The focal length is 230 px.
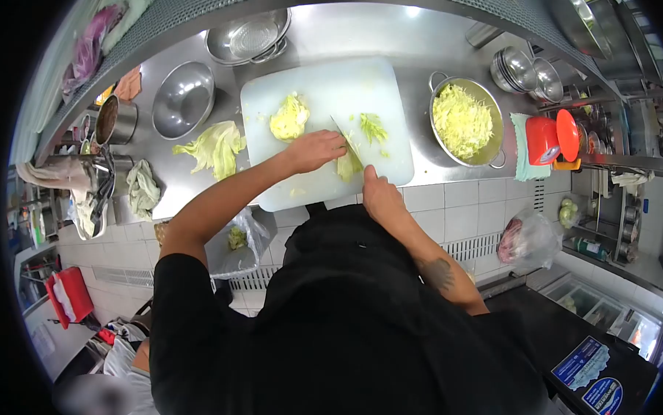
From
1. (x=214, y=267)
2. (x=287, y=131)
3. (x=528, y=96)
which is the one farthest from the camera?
(x=214, y=267)

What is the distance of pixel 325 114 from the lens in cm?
50.5

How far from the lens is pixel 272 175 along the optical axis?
41.4 centimetres

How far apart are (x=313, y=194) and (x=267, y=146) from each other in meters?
0.16

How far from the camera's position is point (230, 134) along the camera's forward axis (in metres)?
0.53

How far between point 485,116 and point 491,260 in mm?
1555

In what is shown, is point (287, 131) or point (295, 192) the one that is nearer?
point (287, 131)

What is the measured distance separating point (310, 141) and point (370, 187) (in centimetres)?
15.0

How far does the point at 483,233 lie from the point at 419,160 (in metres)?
1.37

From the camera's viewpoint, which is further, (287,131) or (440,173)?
(440,173)

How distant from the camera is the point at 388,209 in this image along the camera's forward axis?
16.22 inches

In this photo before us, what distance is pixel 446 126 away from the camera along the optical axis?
0.47 meters

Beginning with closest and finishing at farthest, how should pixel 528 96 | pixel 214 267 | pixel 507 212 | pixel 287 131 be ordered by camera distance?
pixel 287 131
pixel 528 96
pixel 214 267
pixel 507 212

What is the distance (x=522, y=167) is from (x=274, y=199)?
778 mm

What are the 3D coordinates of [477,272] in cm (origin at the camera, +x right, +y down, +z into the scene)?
(116.9, 53.3, 150.7)

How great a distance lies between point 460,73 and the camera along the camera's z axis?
1.768ft

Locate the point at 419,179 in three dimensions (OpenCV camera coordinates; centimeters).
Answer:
(22.9, -7.4, 56.2)

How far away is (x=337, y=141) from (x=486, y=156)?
1.422 feet

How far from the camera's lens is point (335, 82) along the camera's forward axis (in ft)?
1.63

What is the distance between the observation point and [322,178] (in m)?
0.53

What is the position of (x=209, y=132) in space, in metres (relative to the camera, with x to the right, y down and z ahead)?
(-0.327, -0.196, 0.514)

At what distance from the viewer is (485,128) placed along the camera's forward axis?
46.4 centimetres

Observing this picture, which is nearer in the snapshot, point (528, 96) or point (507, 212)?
point (528, 96)
